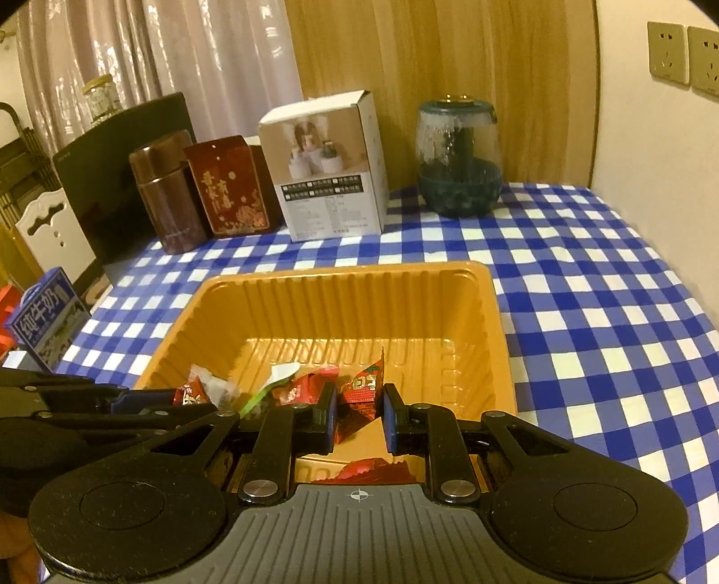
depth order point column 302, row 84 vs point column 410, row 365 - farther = point column 302, row 84
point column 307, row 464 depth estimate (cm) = 22.6
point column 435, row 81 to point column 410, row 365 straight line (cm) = 43.0
